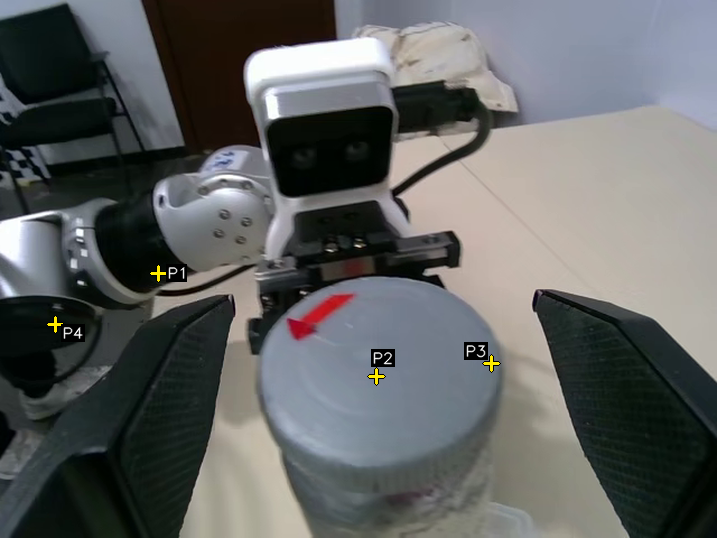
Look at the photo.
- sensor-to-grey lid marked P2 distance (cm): 8.6
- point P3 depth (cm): 9.3
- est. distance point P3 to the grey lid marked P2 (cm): 2.5
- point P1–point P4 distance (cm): 6.7
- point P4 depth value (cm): 26.4
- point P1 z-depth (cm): 27.2
